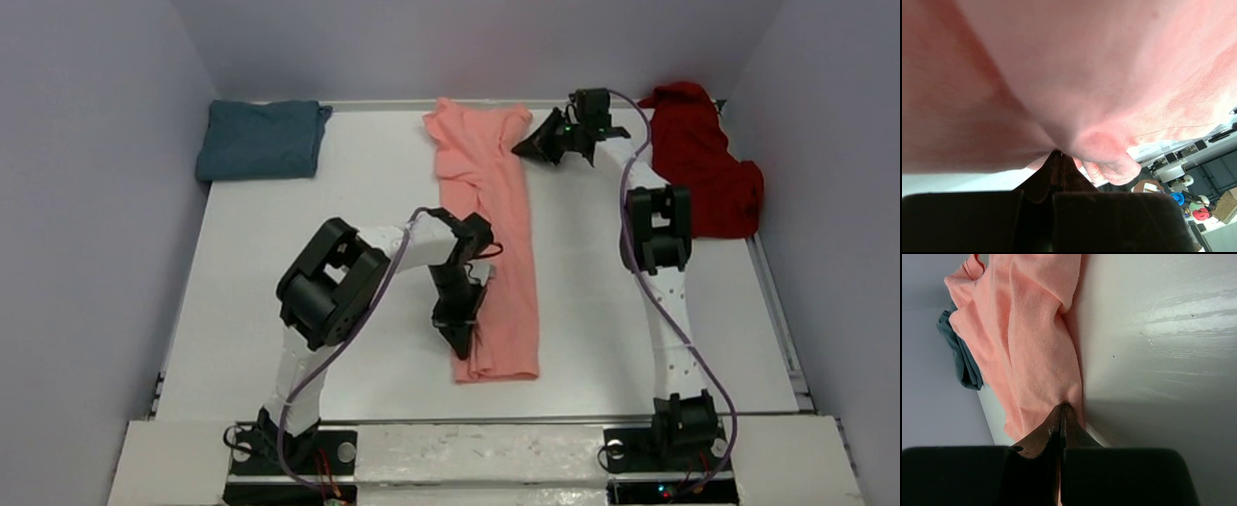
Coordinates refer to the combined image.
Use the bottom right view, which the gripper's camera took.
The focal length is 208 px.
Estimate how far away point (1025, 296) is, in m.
0.124
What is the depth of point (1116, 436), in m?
0.118
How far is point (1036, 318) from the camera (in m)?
0.125
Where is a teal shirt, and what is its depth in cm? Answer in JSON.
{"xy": [959, 356], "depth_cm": 48.0}
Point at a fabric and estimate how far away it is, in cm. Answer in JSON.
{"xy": [1032, 348], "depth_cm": 13.5}
